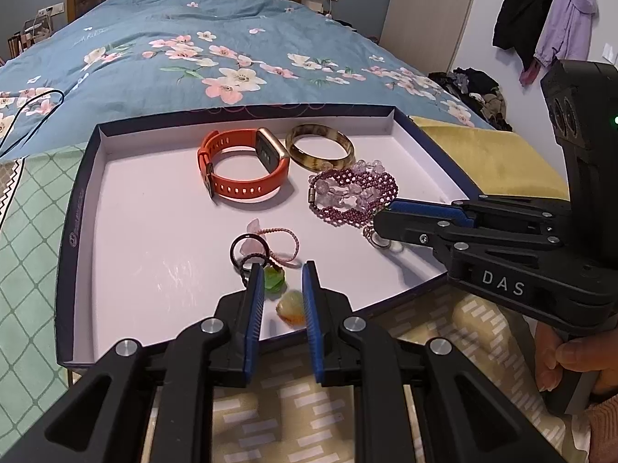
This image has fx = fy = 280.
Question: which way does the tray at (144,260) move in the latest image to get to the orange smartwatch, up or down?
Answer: up

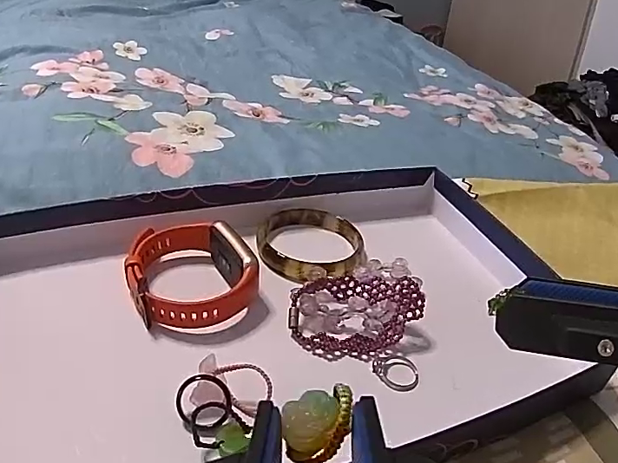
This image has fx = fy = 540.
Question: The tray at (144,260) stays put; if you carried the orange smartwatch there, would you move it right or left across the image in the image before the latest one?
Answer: left

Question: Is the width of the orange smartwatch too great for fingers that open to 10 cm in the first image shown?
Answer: no

